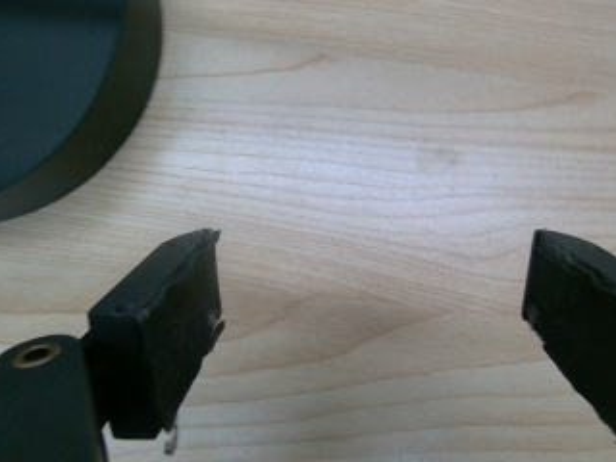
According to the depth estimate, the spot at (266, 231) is 16 centimetres from the camera.
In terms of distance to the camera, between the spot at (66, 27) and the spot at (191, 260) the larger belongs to the spot at (66, 27).
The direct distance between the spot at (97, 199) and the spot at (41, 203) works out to 2 centimetres.
